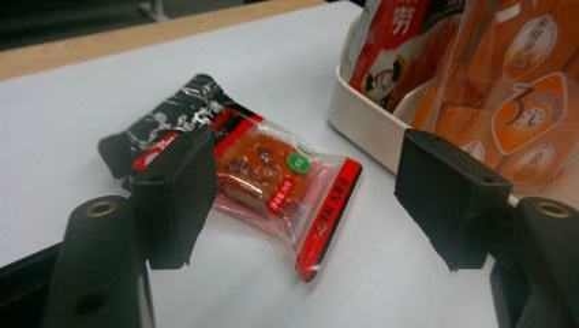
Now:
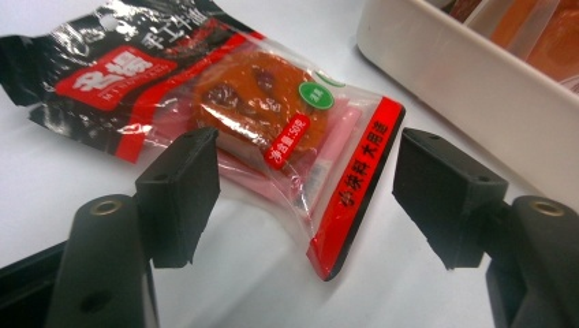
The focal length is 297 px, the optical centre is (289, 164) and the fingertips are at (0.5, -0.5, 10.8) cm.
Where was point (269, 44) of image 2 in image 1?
[266, 124]
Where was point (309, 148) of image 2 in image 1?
[294, 200]
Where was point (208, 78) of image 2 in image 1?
[228, 155]
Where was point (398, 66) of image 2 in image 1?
[356, 135]
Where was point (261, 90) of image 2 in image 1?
[263, 162]
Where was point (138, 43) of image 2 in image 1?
[179, 130]
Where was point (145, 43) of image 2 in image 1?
[183, 129]
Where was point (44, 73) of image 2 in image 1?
[127, 156]
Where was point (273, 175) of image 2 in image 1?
[272, 218]
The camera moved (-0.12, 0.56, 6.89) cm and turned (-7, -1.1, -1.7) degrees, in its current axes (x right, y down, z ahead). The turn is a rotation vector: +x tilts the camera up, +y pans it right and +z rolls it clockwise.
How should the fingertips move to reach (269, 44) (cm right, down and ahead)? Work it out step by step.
Match in image 1: (266, 124)
Lens distortion: small
Corrected for the turn = (266, 124) rotated by (7, 1.1, 1.7) degrees = (273, 86)
Parallax in y = 86 - 44 = 42 px
Pixels from centre = 86 - 164 = -78 px
Depth = (focal length * move down - pixels from centre * move ahead) / parallax = (297 * 0.56 - (-78) * 6.89) / 42 = (166.32 - (-537.42)) / 42 = 703.74 / 42 = 16.8 cm
Right of the camera = (x - centre x) * depth / focal length = (269 - 289) * 16.8 / 297 = -1.1 cm
Down from the camera = (y - centre y) * depth / focal length = (44 - 164) * 16.8 / 297 = -6.8 cm
Offset = (right, down, depth) - fingertips = (-1.1, -6.8, 16.8) - (0.5, -0.5, 10.8) = (-1.6, -6.3, 6.0) cm
Would the fingertips close on that exact spot? no
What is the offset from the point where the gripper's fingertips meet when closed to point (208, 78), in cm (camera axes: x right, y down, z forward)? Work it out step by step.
Match in image 1: (228, 155)
Lens distortion: small
Corrected for the turn = (228, 155) rotated by (7, 1.1, 1.7) degrees = (234, 117)
Parallax in y = 117 - 78 = 39 px
Pixels from centre = 117 - 164 = -47 px
Depth = (focal length * move down - pixels from centre * move ahead) / parallax = (297 * 0.56 - (-47) * 6.89) / 39 = (166.32 - (-323.83)) / 39 = 490.15 / 39 = 12.6 cm
Right of the camera = (x - centre x) * depth / focal length = (208 - 289) * 12.6 / 297 = -3.4 cm
Down from the camera = (y - centre y) * depth / focal length = (78 - 164) * 12.6 / 297 = -3.6 cm
Offset = (right, down, depth) - fingertips = (-3.4, -3.6, 12.6) - (0.5, -0.5, 10.8) = (-3.9, -3.1, 1.8) cm
Would the fingertips close on that exact spot? no
